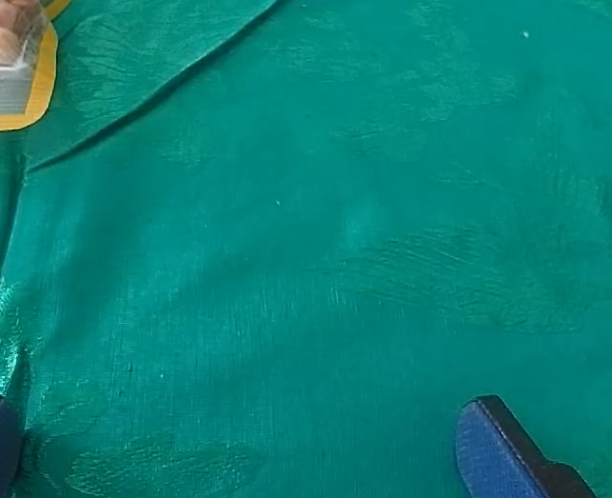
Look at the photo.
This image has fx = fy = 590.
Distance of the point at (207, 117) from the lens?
0.171 m

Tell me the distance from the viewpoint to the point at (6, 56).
0.152 m

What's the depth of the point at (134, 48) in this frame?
0.192 m

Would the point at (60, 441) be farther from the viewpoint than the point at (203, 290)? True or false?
false

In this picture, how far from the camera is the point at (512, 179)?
0.167 m

